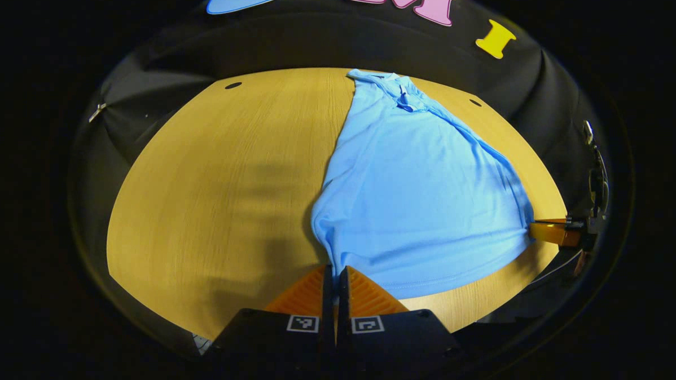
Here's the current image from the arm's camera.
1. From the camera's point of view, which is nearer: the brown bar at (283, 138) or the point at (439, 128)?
no brown bar in view
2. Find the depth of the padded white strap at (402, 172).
no padded white strap visible
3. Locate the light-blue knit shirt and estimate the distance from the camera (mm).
(423, 191), 188 millimetres
